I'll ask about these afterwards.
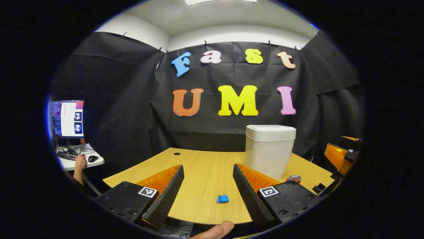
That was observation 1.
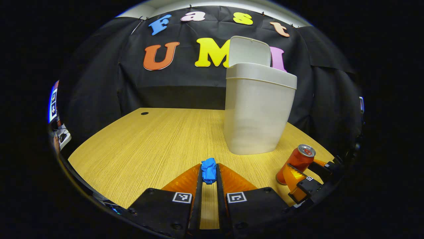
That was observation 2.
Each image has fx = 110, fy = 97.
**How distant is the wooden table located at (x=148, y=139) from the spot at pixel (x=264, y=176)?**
37.0 cm

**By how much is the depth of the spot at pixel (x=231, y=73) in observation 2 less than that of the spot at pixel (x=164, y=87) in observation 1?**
67.2 cm

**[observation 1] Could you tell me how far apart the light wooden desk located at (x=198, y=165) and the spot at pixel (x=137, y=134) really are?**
64.9 cm

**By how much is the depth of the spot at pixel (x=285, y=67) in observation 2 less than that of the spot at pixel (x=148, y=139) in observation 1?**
32.8 cm

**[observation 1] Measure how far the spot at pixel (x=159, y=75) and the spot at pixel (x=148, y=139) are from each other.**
74.4 cm

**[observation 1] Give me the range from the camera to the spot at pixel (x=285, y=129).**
29.7 cm

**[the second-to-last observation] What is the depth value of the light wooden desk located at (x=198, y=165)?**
53.1 cm

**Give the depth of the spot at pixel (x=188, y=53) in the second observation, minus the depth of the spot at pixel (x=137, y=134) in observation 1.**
-19.8 cm

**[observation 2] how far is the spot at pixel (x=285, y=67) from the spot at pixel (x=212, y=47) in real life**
57.9 cm

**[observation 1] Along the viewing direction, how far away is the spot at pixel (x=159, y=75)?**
91.8 cm

